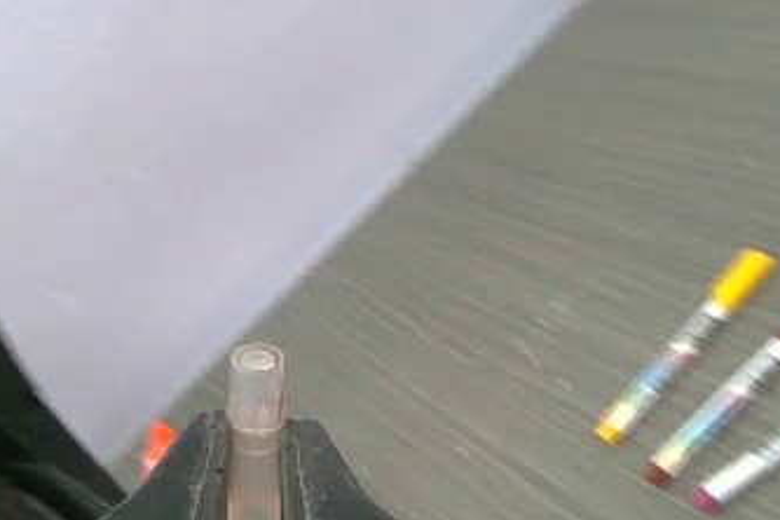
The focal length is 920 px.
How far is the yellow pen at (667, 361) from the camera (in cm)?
52.0
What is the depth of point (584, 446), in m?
0.51
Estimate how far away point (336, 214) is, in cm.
86.1
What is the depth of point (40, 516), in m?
0.24
